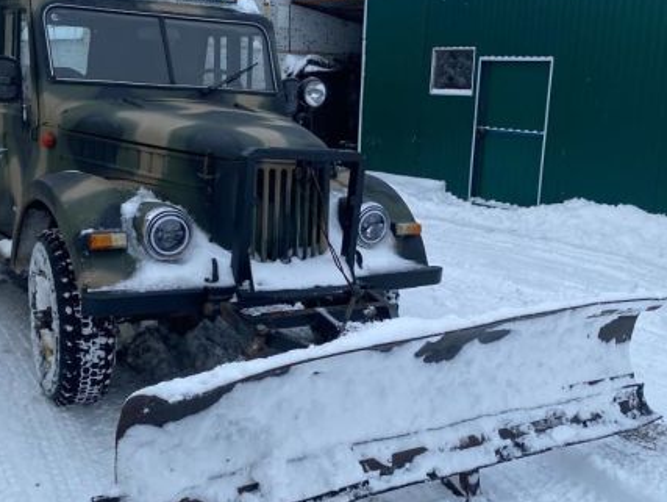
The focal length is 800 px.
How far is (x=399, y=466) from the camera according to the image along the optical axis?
10.2ft

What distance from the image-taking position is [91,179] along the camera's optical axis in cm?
419

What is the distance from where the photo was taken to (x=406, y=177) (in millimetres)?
13096

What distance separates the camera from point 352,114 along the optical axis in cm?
1630

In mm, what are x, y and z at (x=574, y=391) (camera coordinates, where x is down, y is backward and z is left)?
(653, -3719, -1118)

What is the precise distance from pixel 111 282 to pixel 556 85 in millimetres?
8601

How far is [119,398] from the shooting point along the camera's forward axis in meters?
4.35

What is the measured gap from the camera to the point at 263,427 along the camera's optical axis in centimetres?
290

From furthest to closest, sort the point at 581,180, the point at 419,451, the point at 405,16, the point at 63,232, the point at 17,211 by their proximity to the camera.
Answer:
the point at 405,16, the point at 581,180, the point at 17,211, the point at 63,232, the point at 419,451

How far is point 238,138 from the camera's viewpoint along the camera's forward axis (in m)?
3.81

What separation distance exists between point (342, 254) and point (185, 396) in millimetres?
1593

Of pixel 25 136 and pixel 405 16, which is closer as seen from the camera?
pixel 25 136

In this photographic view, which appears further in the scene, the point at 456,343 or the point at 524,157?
the point at 524,157

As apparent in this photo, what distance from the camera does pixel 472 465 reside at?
3.25m

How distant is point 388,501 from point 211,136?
1865 millimetres

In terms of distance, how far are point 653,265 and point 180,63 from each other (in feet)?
18.6

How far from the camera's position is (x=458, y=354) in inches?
130

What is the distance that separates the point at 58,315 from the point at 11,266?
3.34ft

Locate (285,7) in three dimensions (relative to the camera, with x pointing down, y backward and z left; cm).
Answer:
(-481, -1579, 95)

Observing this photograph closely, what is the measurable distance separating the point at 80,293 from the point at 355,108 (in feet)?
43.4

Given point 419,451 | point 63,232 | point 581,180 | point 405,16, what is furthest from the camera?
point 405,16

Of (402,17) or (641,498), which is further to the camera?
(402,17)

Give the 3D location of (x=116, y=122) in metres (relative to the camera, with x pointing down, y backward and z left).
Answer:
(-0.70, -4.34, 1.18)
